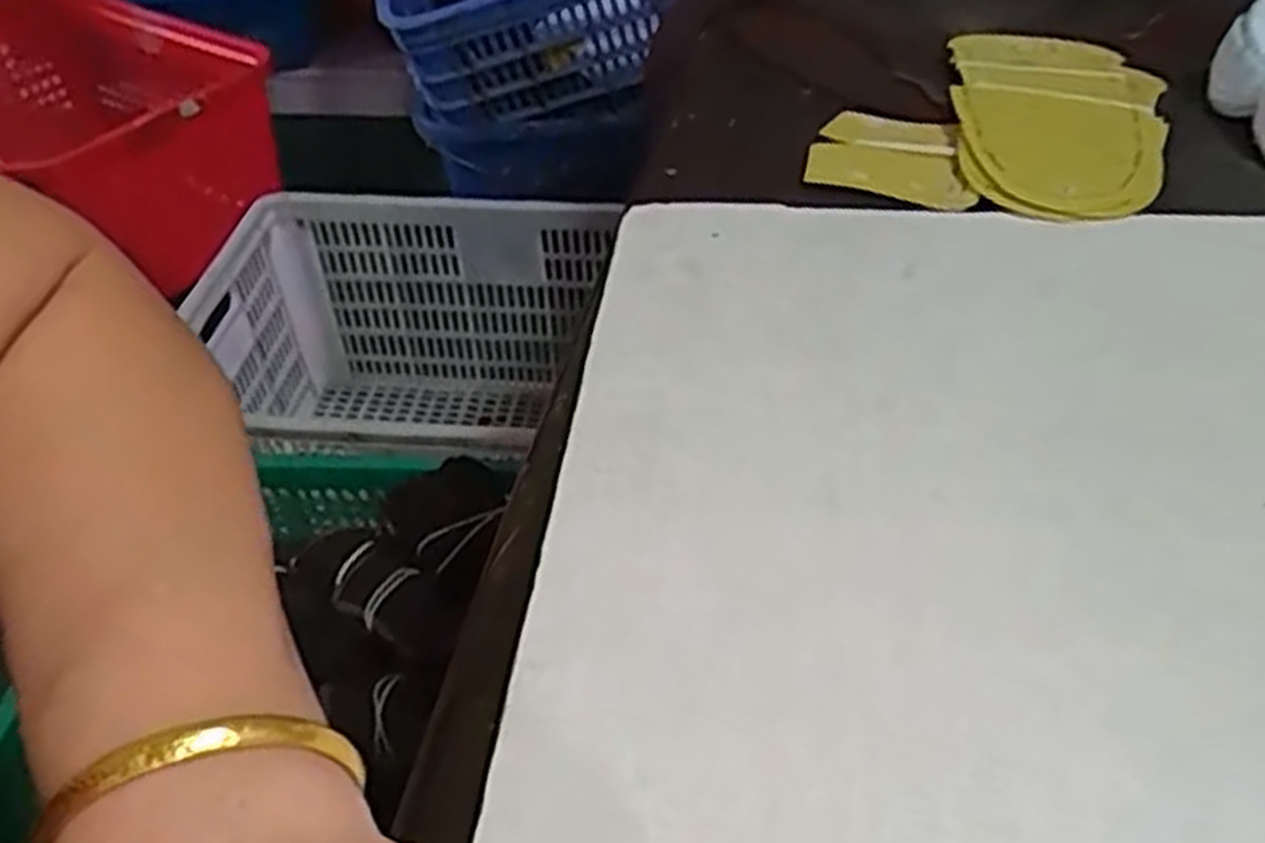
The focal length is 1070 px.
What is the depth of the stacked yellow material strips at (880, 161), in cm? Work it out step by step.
Edge pixels: (804, 171), (979, 196)
Real span ≈ 8.6 cm
Apparent span = √((979 - 804)² + (196 - 171)²) = 177 px
Depth = focal length × real span / apparent span = 1070 × 8.6 / 177 = 52.0 cm
